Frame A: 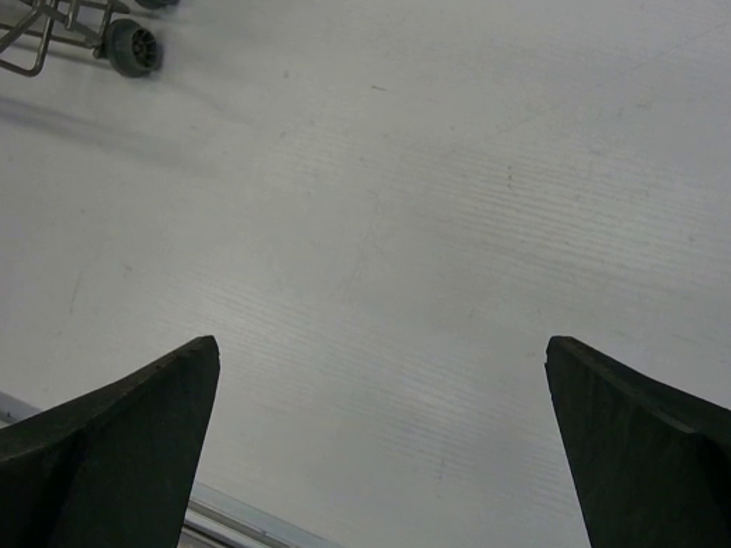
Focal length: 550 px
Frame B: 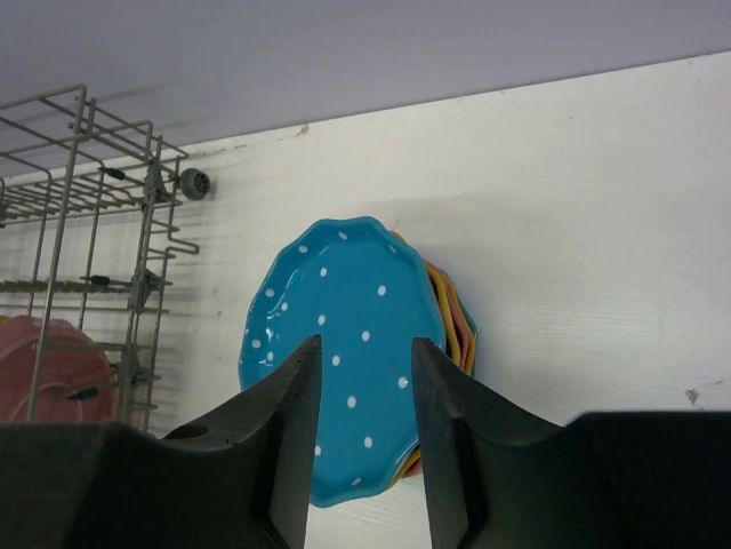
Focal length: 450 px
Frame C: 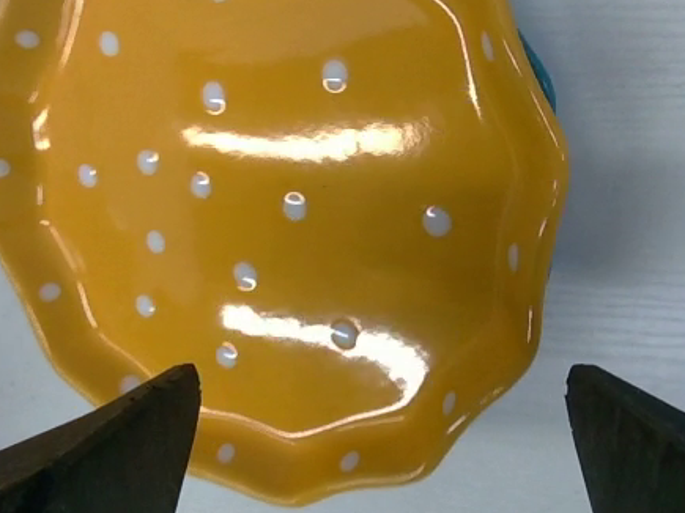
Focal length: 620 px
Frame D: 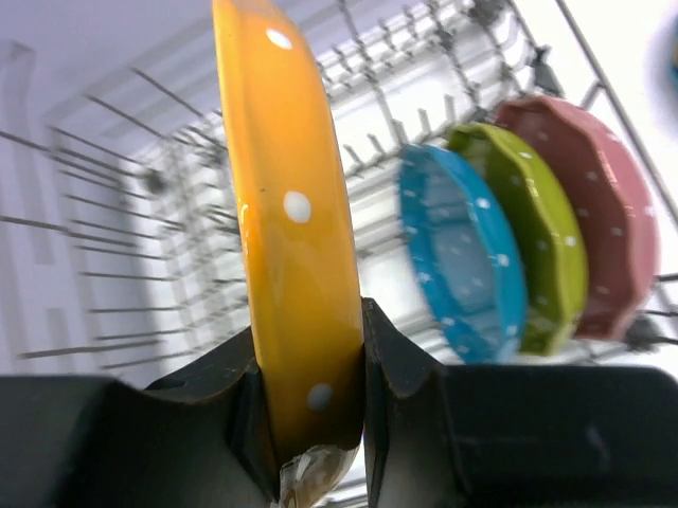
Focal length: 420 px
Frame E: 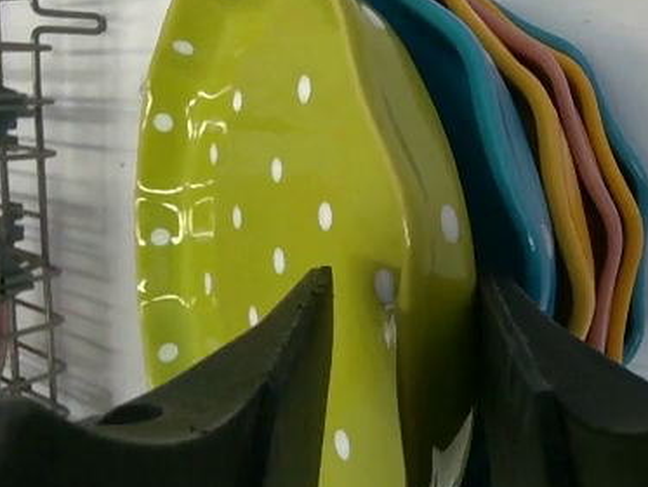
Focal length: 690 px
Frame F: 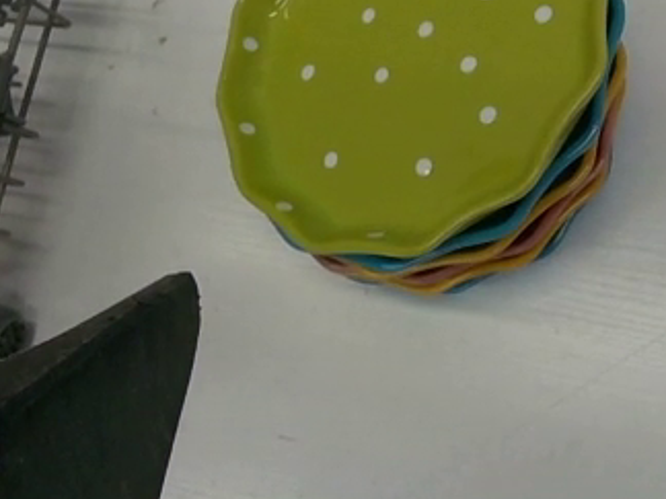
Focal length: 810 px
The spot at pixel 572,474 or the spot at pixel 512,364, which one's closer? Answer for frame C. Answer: the spot at pixel 512,364
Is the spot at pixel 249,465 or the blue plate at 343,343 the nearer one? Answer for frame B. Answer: the spot at pixel 249,465
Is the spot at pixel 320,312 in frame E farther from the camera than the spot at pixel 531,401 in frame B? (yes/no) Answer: no
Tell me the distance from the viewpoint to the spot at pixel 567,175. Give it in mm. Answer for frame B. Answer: 357 millimeters
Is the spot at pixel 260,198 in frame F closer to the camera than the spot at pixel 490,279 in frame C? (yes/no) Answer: no
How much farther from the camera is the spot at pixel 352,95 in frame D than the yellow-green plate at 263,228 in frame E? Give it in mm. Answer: 269 millimeters
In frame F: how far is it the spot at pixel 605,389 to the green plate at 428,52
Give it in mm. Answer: 185 millimeters
